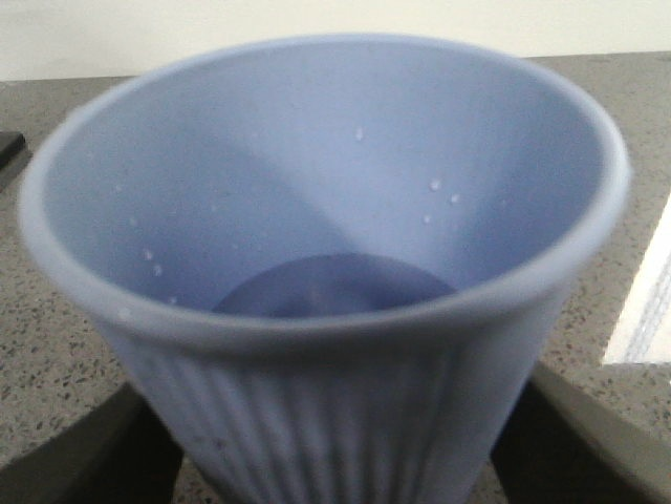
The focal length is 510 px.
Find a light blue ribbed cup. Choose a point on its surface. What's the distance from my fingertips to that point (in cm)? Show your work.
Where the fingertips would meet: at (342, 380), depth ~ 11.7 cm
Light blue ribbed cup: at (326, 264), depth ~ 12.3 cm
Forward = object depth - fingertip depth = 12.3 - 11.7 = 0.6 cm
Right of the fingertips ~ -0.4 cm
Down from the fingertips ~ -2.6 cm
Total distance = sqrt(forward**2 + right**2 + down**2) = sqrt(0.6**2 + (-0.4)**2 + (-2.6)**2) = 2.7 cm
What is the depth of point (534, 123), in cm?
8.7
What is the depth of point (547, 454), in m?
0.084
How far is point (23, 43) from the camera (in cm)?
38.3
